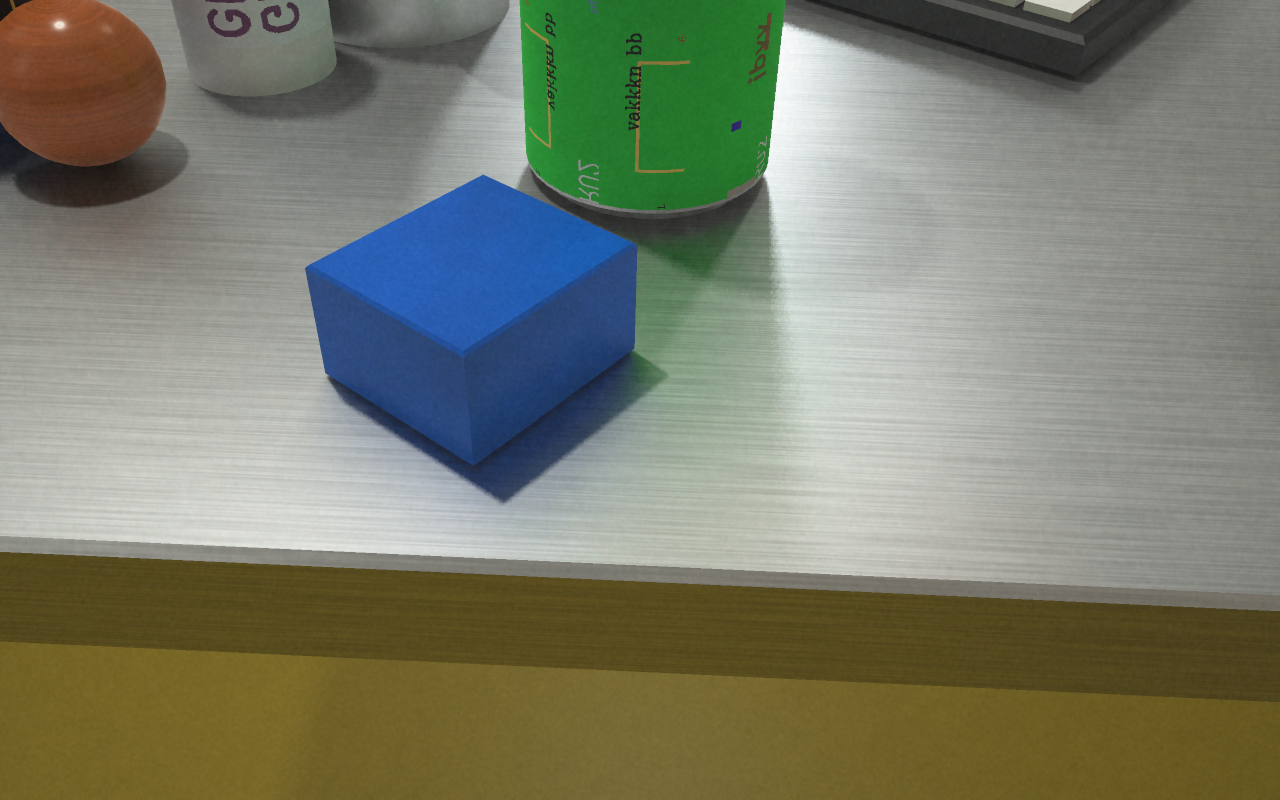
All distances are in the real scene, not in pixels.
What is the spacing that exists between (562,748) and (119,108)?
0.94 metres

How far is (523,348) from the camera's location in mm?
217

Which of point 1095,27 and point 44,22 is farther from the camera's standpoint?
point 1095,27

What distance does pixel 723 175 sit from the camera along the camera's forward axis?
0.29 m

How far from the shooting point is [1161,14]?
0.41 m

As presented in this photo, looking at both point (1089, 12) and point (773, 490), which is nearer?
point (773, 490)

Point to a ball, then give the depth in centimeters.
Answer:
(78,81), 27.9 centimeters

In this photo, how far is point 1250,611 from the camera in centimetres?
20.2

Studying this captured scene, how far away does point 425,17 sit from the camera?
36.7cm

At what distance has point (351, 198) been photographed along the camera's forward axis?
0.977 feet

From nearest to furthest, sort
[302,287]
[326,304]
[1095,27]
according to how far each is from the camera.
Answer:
[326,304] < [302,287] < [1095,27]

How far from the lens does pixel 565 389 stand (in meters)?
0.23

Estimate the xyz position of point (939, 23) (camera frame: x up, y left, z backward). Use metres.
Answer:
(0.126, -0.100, -0.383)

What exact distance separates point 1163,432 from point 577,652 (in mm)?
127

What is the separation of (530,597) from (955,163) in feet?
0.61

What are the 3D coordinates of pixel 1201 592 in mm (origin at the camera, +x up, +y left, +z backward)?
(-34, -99, -202)

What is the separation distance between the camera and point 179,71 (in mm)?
354

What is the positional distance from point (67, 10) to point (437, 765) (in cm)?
94.1
